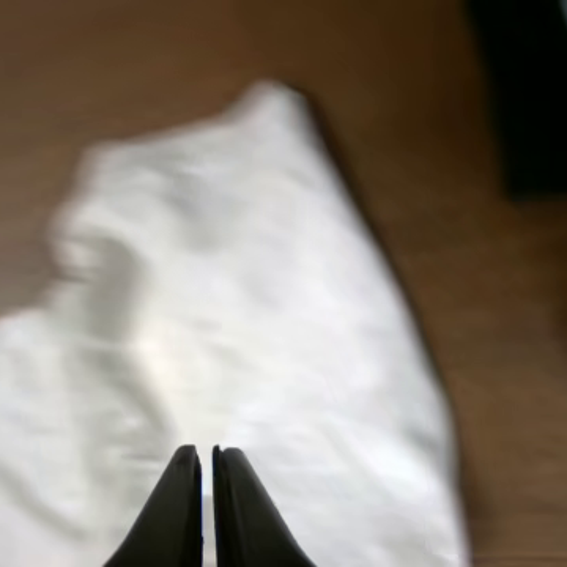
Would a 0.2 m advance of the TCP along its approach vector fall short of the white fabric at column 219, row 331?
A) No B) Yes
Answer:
A
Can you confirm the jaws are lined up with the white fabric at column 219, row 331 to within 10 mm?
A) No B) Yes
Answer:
A
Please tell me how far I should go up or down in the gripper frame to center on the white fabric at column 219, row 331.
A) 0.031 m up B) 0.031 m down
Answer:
B
